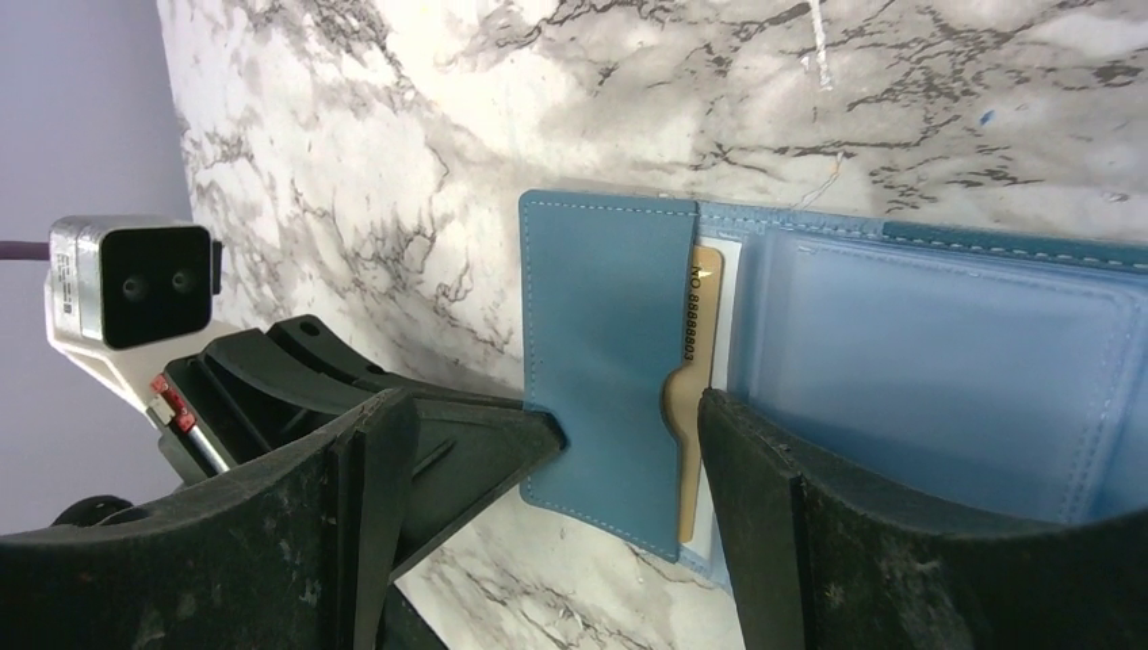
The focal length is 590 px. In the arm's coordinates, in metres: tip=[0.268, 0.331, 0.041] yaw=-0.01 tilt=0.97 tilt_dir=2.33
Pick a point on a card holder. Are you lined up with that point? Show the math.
Card holder: at (603, 352)
Spot straight below the gripper: (623, 380)
Gap right in the image ~ -0.008 m
Gap up in the image ~ 0.007 m
Image right, in the arm's axes = (cos(yaw), sin(yaw)) = (cos(-0.01), sin(-0.01)) = (1.000, -0.010)
Image up, in the arm's axes = (-sin(yaw), cos(yaw)) = (0.010, 1.000)
Move = gap right * image right + gap up * image up = -0.008 * (1.000, -0.010) + 0.007 * (0.010, 1.000) = (-0.008, 0.007) m
Goal = tip + move = (0.268, 0.331) + (-0.008, 0.007) = (0.260, 0.338) m
Distance to move = sqrt((-0.008)**2 + 0.007**2) = 0.011 m
Lined up (within 0.02 m)? 0.011 < 0.02, so yes
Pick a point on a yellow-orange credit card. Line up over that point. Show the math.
Yellow-orange credit card: at (699, 312)
Spot straight below the gripper: (623, 380)
Gap right in the image ~ 0.024 m
Gap up in the image ~ 0.022 m
Image right, in the arm's axes = (cos(yaw), sin(yaw)) = (cos(-0.01), sin(-0.01)) = (1.000, -0.010)
Image up, in the arm's axes = (-sin(yaw), cos(yaw)) = (0.010, 1.000)
Move = gap right * image right + gap up * image up = 0.024 * (1.000, -0.010) + 0.022 * (0.010, 1.000) = (0.024, 0.022) m
Goal = tip + move = (0.268, 0.331) + (0.024, 0.022) = (0.292, 0.353) m
Distance to move = sqrt(0.024**2 + 0.022**2) = 0.033 m
Lined up already (within 0.02 m)? 0.033 >= 0.02, so no
